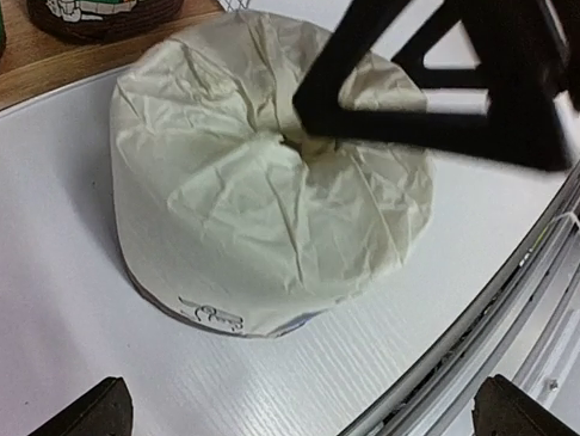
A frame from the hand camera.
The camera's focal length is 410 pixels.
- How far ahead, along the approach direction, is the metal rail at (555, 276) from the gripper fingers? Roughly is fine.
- Around 0.19 m.
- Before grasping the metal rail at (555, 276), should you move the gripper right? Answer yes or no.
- Yes.
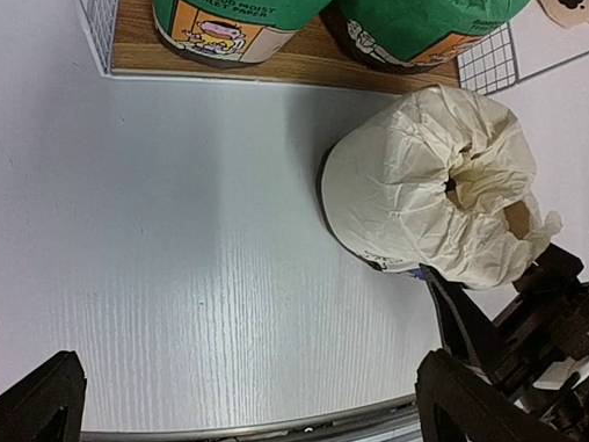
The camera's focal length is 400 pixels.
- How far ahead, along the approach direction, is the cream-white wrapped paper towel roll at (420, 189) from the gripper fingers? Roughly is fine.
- Around 0.10 m.
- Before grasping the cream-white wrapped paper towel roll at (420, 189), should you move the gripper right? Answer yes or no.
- Yes.
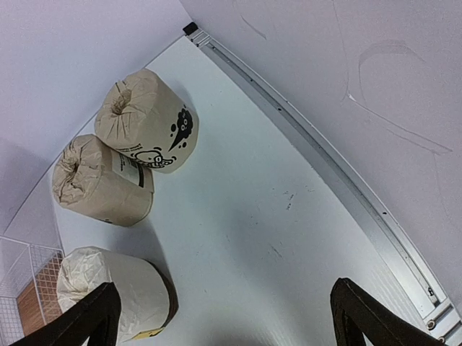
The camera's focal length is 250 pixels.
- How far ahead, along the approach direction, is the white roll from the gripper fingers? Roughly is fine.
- Around 0.09 m.
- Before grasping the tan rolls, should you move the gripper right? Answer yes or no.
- No.
